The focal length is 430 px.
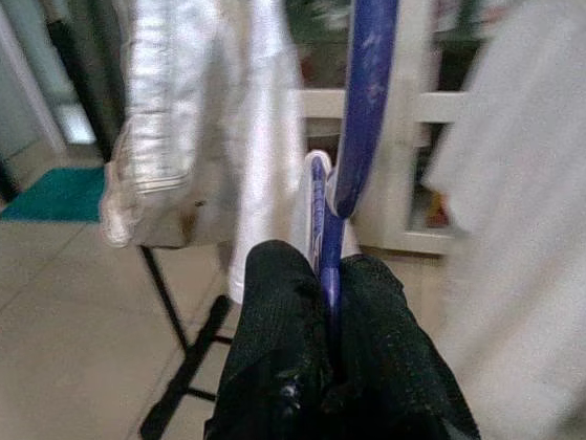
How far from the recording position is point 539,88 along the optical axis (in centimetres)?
41.0

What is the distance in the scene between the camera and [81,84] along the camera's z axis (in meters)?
0.578

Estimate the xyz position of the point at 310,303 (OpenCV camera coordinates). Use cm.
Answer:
(0.3, 1.4, 7.0)

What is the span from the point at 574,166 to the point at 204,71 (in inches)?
13.24

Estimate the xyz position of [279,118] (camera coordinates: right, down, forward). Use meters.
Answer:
(-0.010, -0.072, 0.310)

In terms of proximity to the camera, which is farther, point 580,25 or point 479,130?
point 479,130

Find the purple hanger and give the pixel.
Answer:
(367,86)

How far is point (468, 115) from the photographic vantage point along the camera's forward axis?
47.8cm

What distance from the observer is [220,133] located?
1.275 feet

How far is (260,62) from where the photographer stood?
0.291m

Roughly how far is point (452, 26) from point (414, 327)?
92.4 centimetres

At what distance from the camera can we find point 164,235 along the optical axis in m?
0.488

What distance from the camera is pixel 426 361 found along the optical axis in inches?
2.43

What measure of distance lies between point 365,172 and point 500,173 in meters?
0.460

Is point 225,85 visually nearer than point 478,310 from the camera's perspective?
Yes

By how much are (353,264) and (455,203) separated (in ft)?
1.578

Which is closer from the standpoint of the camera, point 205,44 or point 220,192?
point 205,44

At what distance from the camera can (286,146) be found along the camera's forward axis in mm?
323
